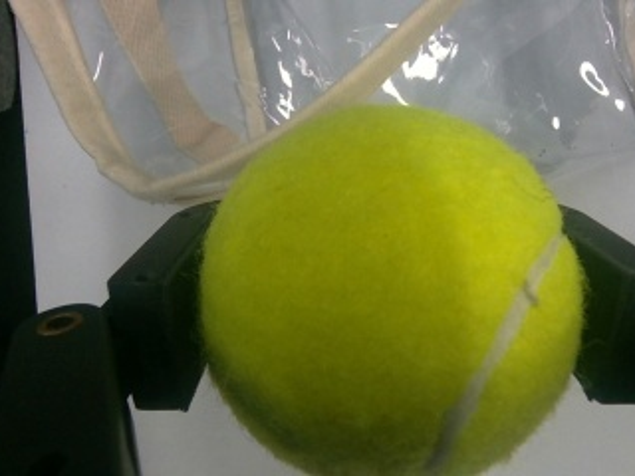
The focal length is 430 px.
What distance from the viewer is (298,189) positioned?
7.2 centimetres

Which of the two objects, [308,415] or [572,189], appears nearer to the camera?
[308,415]

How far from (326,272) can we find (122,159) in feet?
0.275

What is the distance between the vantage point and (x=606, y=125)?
253 millimetres

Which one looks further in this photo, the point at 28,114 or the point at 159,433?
the point at 28,114

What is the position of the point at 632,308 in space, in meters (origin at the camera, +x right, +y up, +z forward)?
(0.053, -0.012, 0.070)

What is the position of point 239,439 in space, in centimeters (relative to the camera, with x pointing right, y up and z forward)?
(-4.3, -11.2, 24.2)

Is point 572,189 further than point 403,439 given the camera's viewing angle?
Yes

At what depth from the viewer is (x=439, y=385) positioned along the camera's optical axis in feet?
0.199

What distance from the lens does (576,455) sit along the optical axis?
233 millimetres

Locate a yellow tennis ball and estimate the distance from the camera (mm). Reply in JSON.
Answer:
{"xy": [389, 288], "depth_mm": 62}

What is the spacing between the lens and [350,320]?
6.2 centimetres

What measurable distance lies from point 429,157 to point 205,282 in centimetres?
4.5

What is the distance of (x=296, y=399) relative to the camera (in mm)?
64

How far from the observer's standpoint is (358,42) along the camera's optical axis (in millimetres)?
271

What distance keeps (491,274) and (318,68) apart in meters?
0.235

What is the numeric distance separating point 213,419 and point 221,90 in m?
0.194

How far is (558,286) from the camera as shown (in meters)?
0.068
